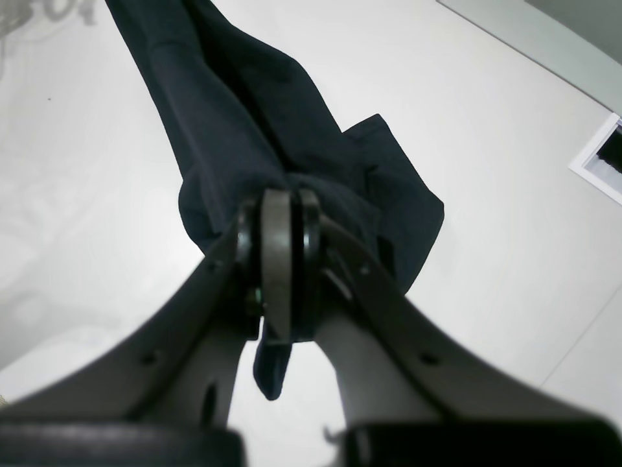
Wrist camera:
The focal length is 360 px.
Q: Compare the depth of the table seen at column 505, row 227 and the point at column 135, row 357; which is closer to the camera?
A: The point at column 135, row 357
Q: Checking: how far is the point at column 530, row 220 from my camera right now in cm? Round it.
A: 42 centimeters
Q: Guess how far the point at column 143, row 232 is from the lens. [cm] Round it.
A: 42 centimeters
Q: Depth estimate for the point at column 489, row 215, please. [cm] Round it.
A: 42 centimeters
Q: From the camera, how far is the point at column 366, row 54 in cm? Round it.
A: 45 centimeters
